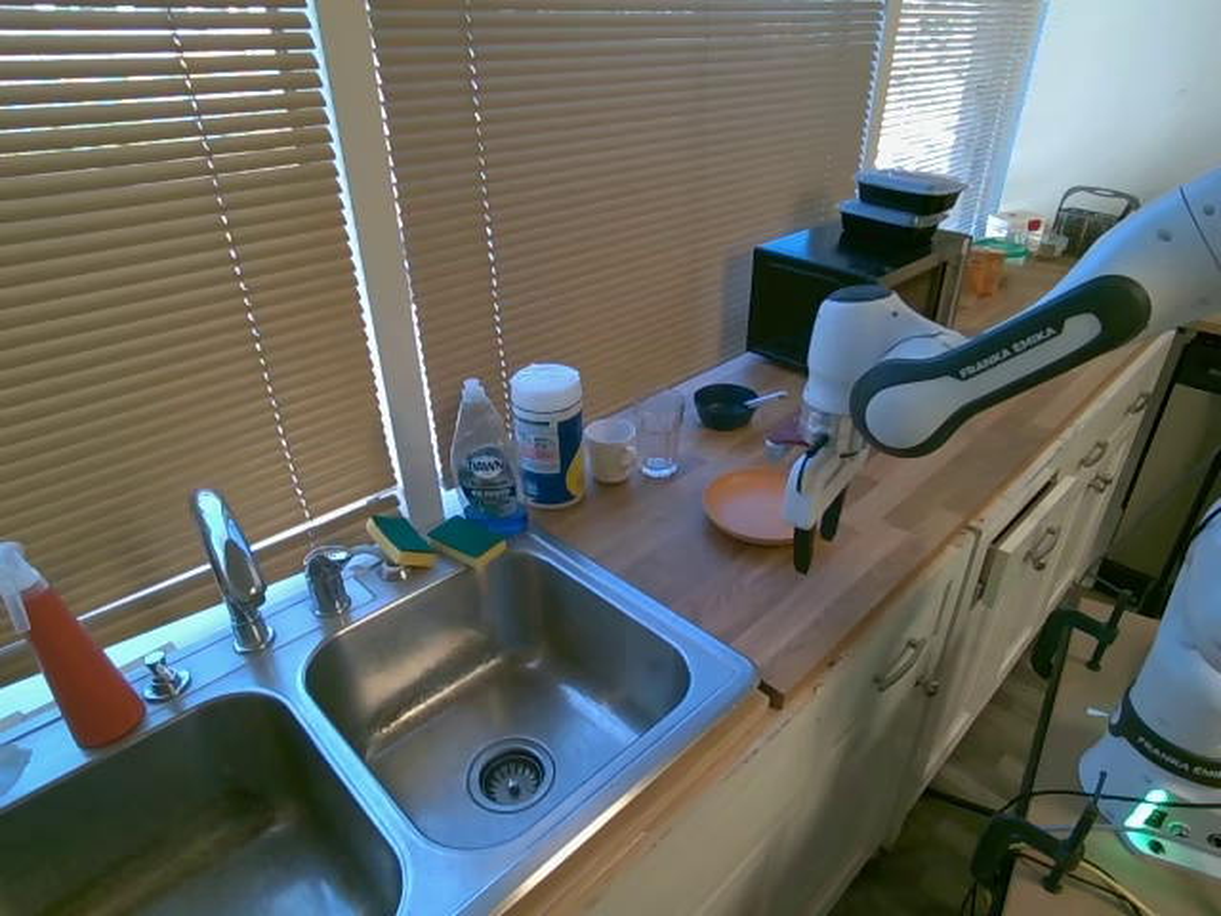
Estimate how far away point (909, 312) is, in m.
0.805
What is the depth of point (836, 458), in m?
0.883
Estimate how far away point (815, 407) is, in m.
0.866
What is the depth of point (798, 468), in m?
0.840
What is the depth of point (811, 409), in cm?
87.2
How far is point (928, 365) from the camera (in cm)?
71.0
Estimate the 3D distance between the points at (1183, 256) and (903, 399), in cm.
23.8
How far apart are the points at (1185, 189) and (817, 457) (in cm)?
40.2
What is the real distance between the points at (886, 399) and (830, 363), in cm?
11.5
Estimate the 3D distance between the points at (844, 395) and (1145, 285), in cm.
29.2
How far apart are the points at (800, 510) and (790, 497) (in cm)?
1.8
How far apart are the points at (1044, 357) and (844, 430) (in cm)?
23.5
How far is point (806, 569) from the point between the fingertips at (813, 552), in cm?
4.8
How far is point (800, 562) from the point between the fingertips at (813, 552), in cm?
5.1
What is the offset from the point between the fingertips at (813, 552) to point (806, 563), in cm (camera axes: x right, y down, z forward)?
-2.2, 0.9, -4.6
